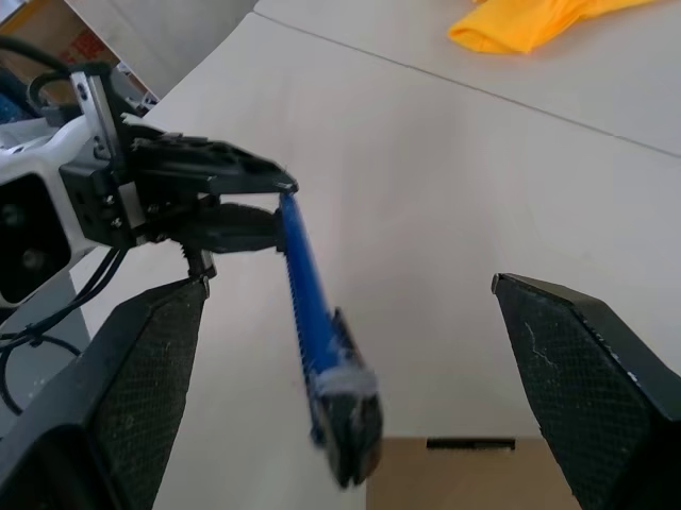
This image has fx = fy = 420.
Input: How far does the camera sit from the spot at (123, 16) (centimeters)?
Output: 86.1 cm
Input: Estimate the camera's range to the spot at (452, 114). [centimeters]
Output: 33.1 cm
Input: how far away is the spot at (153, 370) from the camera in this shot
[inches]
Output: 2.8 in
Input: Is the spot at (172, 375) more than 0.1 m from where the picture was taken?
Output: No
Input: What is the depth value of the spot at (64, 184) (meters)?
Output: 0.161 m
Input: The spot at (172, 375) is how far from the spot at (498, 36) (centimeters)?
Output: 35.9 cm
